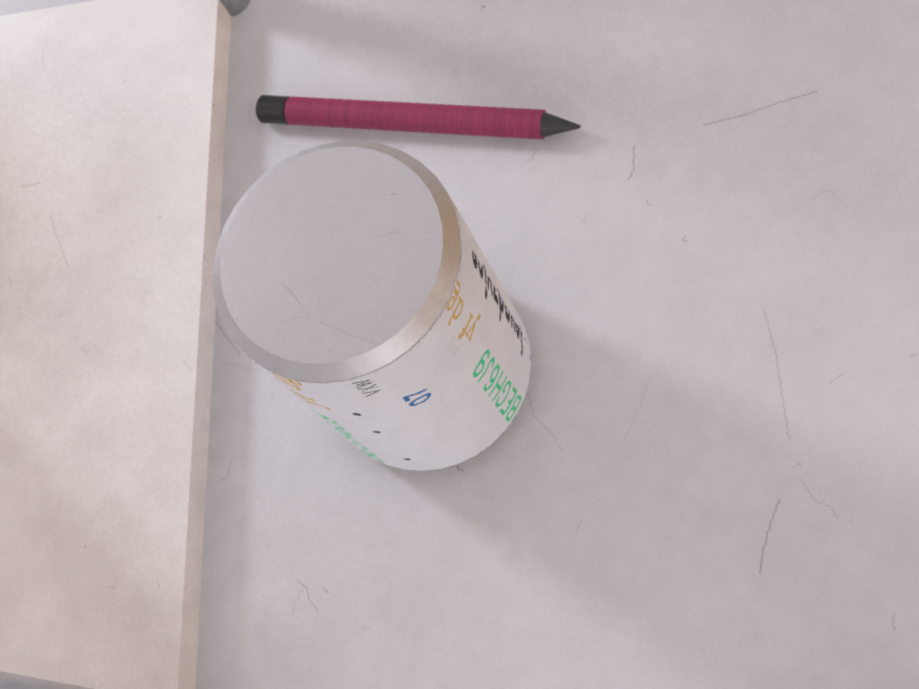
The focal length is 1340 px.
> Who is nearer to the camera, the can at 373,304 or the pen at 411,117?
the can
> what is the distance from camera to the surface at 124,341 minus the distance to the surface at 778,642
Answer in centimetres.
approx. 7.7 cm
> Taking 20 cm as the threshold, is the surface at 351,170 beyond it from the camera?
yes
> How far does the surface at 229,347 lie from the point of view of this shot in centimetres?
approx. 50.0 cm
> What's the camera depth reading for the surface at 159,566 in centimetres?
approx. 46.3 cm
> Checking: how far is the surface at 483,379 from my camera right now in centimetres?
approx. 41.7 cm
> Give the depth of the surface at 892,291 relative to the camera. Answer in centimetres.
approx. 44.6 cm
